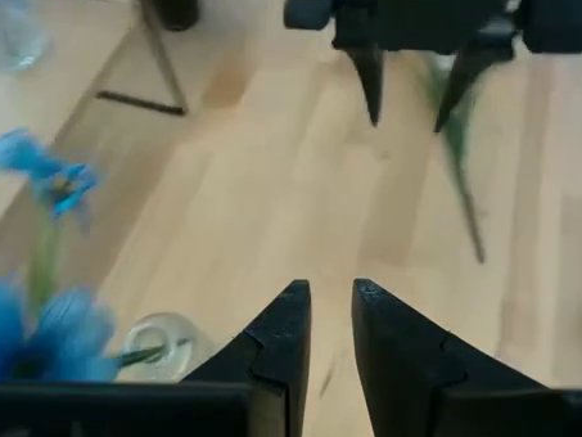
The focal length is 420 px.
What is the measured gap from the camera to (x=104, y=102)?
0.519 meters

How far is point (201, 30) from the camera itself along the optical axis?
57.7cm

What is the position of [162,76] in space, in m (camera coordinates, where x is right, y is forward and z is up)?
(-0.168, 0.538, 0.185)

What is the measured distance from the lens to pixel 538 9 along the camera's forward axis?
9.25 inches

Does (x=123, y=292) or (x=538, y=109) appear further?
(x=538, y=109)

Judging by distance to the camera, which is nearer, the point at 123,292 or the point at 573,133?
the point at 123,292

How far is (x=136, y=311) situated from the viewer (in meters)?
0.401

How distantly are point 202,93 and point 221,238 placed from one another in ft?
0.670

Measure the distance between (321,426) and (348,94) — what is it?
0.374 metres

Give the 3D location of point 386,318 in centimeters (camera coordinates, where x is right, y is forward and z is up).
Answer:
(1.8, 8.0, -1.9)

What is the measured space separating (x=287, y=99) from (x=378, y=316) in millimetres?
469

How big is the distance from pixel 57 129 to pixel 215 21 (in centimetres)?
34.9

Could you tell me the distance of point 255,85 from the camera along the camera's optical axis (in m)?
0.529

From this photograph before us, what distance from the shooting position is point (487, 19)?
0.683ft

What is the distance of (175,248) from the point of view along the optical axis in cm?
43.0

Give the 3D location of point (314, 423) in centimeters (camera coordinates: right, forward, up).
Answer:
(2.0, 35.7, -17.7)

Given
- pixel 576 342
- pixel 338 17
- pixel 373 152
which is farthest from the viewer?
pixel 373 152

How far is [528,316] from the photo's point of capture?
0.398 m

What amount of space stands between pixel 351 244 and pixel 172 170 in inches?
8.58

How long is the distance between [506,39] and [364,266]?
23.4 centimetres

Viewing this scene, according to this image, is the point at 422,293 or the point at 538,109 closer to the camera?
the point at 422,293

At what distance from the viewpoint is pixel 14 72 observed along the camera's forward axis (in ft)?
1.118

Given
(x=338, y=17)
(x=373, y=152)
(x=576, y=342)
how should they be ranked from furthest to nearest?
(x=373, y=152) → (x=576, y=342) → (x=338, y=17)
